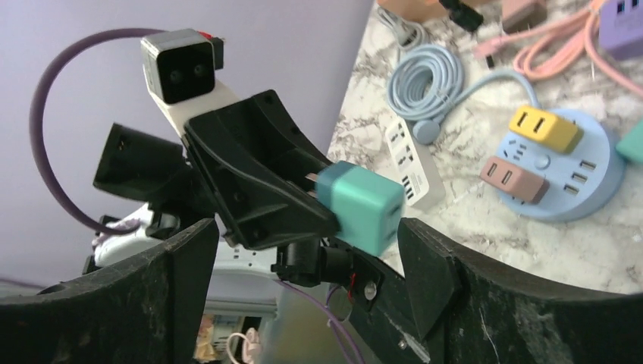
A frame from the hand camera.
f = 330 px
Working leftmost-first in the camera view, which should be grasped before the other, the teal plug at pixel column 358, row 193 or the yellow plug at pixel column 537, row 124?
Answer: The teal plug
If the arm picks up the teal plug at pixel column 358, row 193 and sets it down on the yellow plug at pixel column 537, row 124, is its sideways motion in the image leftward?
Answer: No
